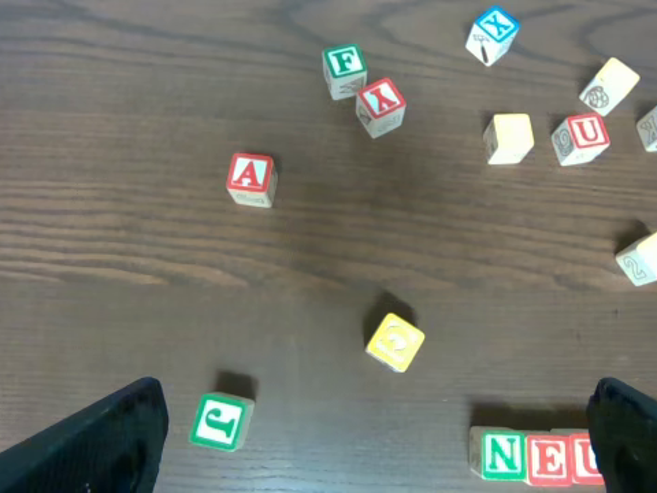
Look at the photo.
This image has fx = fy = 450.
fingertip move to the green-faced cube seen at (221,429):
left 97 millimeters, down 156 millimeters, forward 132 millimeters
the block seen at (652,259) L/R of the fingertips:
right
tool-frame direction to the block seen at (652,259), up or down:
down
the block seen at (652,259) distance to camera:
335 millimeters
